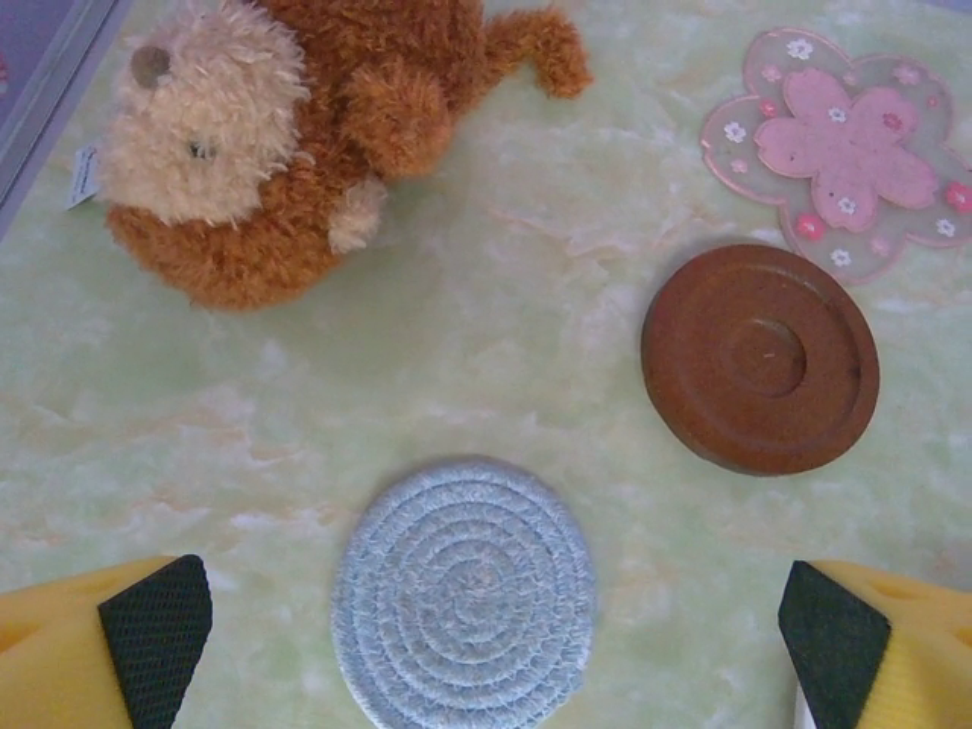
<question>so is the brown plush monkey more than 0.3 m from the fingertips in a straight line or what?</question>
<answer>No.</answer>
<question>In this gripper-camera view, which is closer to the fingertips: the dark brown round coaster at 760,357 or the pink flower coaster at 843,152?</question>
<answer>The dark brown round coaster.</answer>
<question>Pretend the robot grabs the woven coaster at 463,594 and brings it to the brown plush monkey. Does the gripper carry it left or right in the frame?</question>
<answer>Left.</answer>
